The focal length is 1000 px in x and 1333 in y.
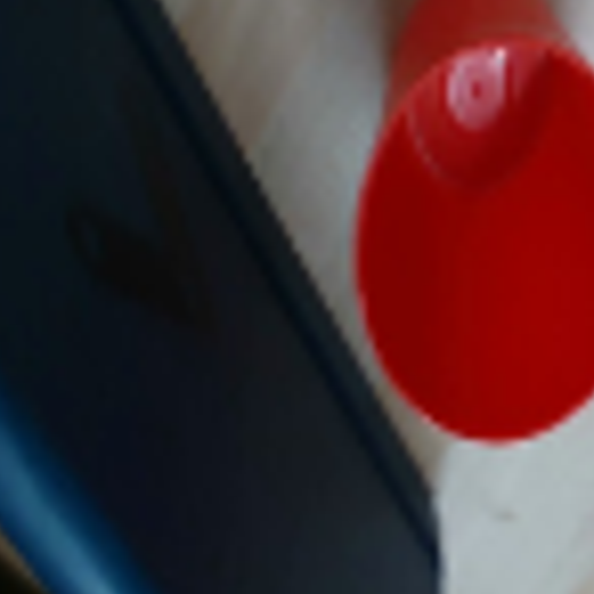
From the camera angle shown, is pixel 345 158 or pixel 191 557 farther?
pixel 345 158

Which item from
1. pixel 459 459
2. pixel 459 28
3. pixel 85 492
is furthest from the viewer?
pixel 459 459

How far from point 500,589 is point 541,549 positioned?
0.065 ft

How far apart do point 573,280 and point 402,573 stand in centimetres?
8.0

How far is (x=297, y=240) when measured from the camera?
325 mm

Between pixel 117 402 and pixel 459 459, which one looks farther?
pixel 459 459

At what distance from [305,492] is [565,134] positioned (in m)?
0.108

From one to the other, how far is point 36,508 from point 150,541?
0.075 ft

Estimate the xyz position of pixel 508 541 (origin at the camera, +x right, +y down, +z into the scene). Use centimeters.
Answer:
(7.6, 6.6, 35.7)

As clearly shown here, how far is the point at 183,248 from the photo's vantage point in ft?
0.821

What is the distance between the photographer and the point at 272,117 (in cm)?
31.5

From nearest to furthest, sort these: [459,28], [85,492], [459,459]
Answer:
[85,492] < [459,28] < [459,459]

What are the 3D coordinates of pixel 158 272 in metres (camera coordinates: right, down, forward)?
(-0.032, -0.004, 0.234)

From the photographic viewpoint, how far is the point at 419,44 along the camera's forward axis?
26.2 centimetres

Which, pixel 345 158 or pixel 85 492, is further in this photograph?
pixel 345 158

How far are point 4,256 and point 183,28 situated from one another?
136 millimetres

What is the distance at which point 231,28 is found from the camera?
30.8 centimetres

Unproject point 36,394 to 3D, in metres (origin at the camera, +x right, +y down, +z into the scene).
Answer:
(-0.044, 0.013, 0.177)

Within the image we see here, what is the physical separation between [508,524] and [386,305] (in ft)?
0.412

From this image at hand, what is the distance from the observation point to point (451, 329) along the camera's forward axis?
0.269 m

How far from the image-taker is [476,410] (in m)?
0.253

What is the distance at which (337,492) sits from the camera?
0.887 feet

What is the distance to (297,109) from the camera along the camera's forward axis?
314 millimetres
